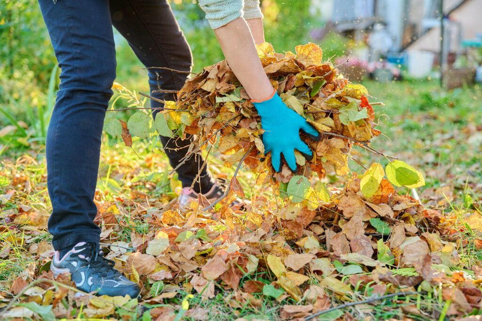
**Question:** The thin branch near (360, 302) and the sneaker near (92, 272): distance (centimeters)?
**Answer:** It comes to 61.1 cm.

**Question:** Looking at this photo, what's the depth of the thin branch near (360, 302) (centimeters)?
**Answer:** It's about 140.8 cm away.

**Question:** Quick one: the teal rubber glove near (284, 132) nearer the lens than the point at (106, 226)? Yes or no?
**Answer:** yes

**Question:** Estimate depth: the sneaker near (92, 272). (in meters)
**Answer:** 1.508 m.

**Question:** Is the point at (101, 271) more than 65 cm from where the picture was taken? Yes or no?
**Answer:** yes

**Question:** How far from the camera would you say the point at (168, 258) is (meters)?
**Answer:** Approximately 1.585 m.

